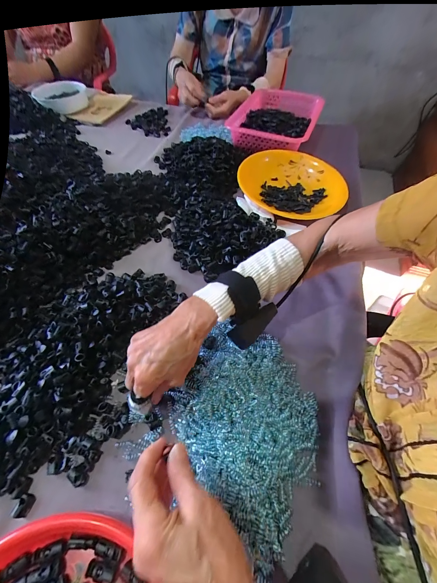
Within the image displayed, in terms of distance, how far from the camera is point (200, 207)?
1.623 ft

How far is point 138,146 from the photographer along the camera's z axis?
2.341 ft

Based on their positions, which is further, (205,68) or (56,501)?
(205,68)

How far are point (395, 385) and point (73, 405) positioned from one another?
0.370 m

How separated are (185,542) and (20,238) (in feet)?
1.527

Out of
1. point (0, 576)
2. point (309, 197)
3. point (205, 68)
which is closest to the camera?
point (0, 576)

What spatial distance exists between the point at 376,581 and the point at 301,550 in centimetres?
6.8

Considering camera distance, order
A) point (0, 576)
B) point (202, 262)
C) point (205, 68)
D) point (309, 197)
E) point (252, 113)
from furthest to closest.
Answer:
point (205, 68)
point (252, 113)
point (309, 197)
point (202, 262)
point (0, 576)

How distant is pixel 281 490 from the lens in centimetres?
27.2

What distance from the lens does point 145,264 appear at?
45.8cm

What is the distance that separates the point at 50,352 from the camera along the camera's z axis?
33.7 centimetres

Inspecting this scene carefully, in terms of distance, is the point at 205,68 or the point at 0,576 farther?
the point at 205,68

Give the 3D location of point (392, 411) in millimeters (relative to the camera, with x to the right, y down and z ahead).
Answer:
(180, 124, 253)

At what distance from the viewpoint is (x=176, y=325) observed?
0.273 meters

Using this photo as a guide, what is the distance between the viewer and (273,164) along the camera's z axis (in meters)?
0.620

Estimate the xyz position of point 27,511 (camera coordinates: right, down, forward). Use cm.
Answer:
(-20.6, 23.7, 26.4)

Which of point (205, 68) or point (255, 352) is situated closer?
point (255, 352)

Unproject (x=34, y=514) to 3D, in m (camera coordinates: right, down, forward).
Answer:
(-0.197, 0.240, 0.263)

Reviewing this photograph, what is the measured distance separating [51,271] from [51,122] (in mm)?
620

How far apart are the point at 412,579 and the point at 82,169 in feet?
2.805

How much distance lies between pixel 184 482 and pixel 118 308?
25.6 cm

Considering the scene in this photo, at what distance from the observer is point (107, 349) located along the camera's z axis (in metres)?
0.350

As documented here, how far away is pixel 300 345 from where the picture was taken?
37.8 cm
